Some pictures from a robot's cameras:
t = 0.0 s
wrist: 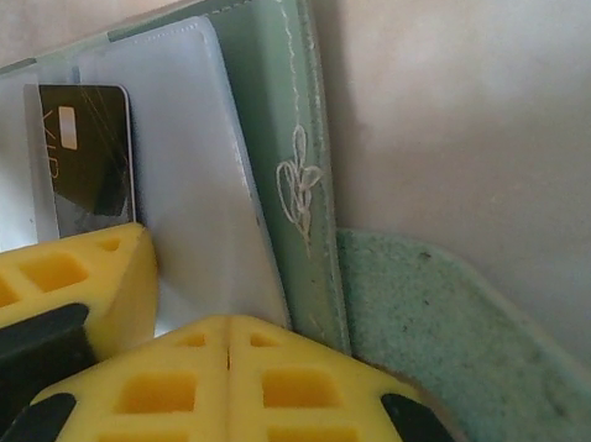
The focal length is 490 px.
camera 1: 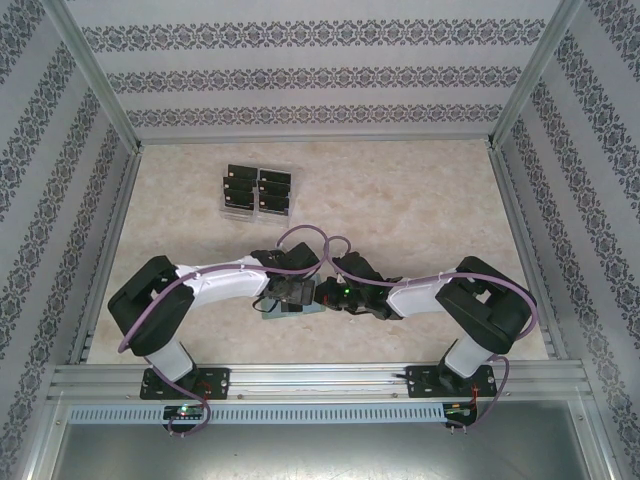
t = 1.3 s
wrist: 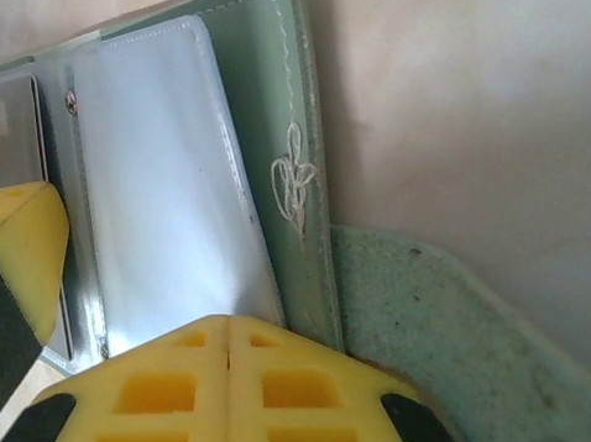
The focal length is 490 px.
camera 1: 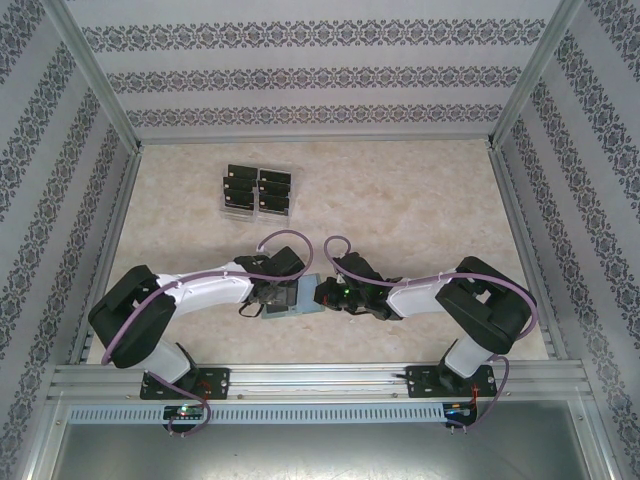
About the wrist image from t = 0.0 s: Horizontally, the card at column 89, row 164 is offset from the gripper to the left.
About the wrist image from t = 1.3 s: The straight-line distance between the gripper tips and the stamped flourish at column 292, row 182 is 4 cm.
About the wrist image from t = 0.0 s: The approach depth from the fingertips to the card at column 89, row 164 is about 4 cm.
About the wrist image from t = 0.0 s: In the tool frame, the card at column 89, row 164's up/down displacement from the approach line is 2 cm up.
